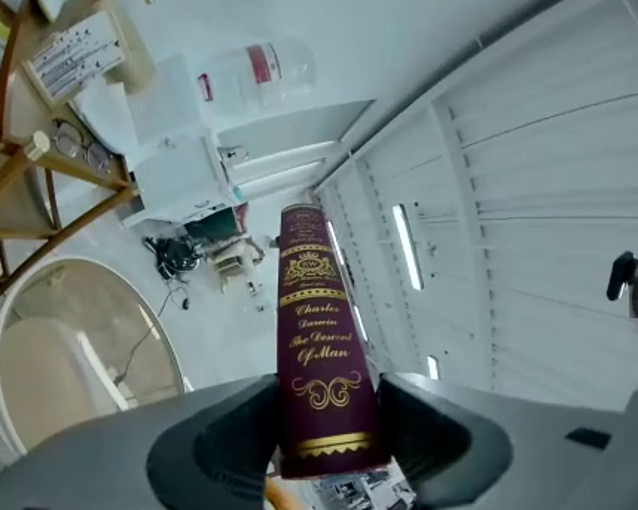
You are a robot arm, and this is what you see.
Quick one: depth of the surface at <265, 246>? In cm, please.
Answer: Approximately 373 centimeters
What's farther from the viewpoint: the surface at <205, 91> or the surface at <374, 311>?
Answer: The surface at <374, 311>
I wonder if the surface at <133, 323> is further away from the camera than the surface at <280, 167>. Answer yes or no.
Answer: No
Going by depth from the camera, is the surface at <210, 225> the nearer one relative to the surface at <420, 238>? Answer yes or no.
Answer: Yes
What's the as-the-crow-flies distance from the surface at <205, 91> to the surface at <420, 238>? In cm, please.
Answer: Approximately 315 centimeters
